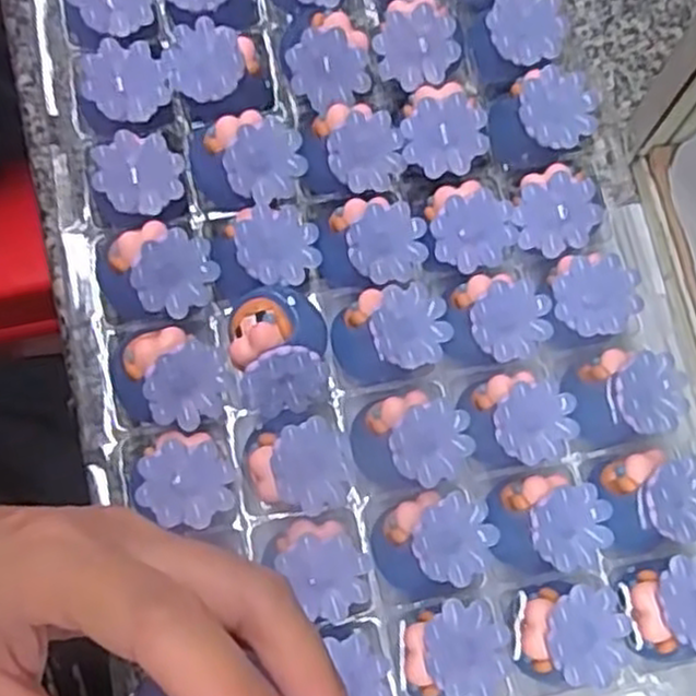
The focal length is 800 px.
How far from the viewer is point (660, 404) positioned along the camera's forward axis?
0.336 metres

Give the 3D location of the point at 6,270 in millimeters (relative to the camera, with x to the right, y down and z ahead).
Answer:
(-282, -62, 678)

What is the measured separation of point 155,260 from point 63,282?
7.8 cm

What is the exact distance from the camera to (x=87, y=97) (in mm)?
367

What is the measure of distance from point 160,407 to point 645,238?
0.252 metres

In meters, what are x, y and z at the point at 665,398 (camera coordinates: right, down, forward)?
(0.137, 0.022, 0.339)

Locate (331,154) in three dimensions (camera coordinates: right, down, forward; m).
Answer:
(-0.007, -0.084, 0.360)

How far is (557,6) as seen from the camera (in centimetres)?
38.8

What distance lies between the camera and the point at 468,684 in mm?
298

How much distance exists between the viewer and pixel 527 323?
34.7 centimetres

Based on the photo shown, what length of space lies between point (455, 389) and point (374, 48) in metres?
0.162

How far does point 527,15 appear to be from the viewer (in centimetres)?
39.4

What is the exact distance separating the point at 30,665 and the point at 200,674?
0.063 metres

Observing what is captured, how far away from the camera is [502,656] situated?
0.303m

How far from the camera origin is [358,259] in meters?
0.350

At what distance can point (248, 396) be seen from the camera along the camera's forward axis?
12.86 inches

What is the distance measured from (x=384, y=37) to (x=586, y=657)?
11.19 inches
